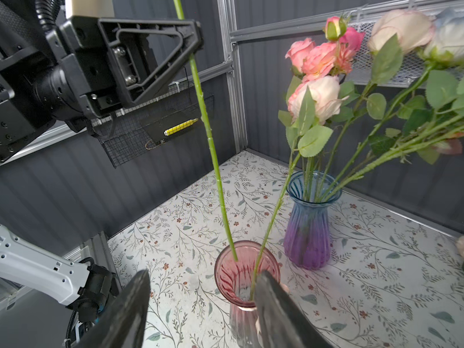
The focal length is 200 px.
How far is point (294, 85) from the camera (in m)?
0.404
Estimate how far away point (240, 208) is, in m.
0.686
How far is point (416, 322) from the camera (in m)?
0.371
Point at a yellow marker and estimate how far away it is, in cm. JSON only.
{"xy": [171, 131], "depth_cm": 60.5}
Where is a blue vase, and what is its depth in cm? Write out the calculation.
Position in the image: (307, 247)
Edges: (300, 267), (318, 171)
Size in pixels = √((318 − 300)² + (267 − 171)²) = 98 px
Physical size ≈ 22.3 cm
Distance from the camera = focal length × physical size / size in pixels = 200 × 22.3 / 98 = 45.5 cm
